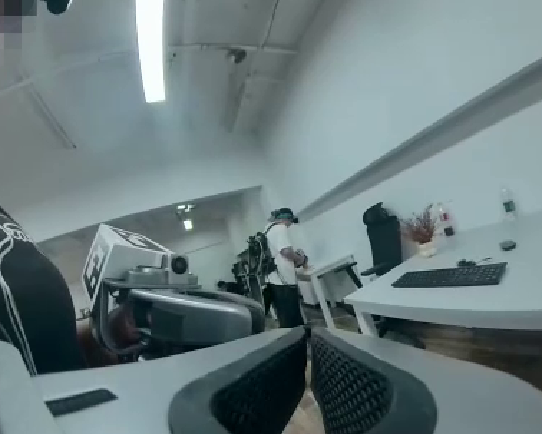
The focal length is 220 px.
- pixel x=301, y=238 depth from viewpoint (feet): 11.0
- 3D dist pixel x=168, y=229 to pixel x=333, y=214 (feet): 13.6
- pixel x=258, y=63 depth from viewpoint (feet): 7.1
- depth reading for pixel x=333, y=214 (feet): 8.1
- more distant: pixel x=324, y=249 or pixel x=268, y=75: pixel x=324, y=249
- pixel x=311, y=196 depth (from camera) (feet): 8.2
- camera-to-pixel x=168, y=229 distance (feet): 16.7
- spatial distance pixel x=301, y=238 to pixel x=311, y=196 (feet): 3.3
